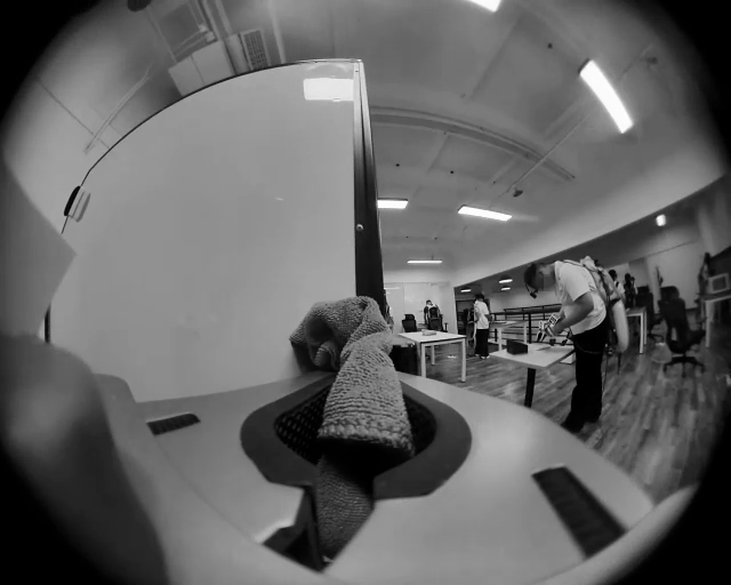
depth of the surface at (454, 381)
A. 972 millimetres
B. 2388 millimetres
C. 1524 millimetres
B
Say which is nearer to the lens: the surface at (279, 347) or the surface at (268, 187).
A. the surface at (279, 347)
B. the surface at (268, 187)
A
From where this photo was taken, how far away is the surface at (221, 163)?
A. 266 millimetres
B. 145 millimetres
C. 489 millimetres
B
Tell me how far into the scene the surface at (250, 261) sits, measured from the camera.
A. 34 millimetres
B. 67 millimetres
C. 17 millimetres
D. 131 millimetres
D
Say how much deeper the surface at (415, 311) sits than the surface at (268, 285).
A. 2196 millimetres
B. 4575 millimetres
B
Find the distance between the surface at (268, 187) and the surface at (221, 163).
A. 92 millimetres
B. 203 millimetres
A
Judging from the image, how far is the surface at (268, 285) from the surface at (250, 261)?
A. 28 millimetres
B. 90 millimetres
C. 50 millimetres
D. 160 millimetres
A
